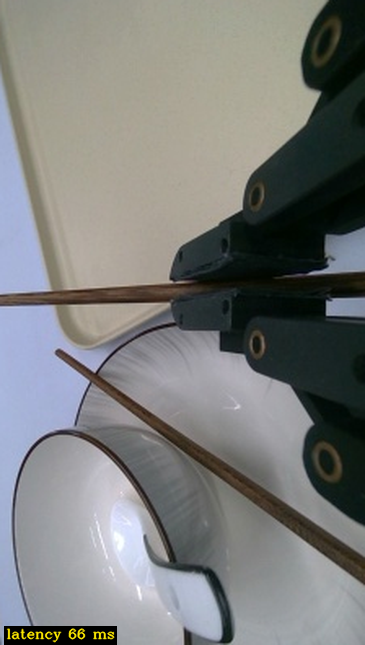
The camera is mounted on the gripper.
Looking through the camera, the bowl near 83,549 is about 184 millimetres away.
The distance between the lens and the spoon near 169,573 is 102 millimetres.
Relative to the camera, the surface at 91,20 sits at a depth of 255 millimetres.
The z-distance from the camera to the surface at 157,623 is 162 millimetres.
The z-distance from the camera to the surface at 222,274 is 88 millimetres.
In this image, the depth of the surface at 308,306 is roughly 79 millimetres.
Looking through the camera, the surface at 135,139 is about 227 millimetres away.
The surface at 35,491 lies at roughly 181 millimetres from the camera.
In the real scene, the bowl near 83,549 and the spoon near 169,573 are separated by 107 millimetres, point to point.
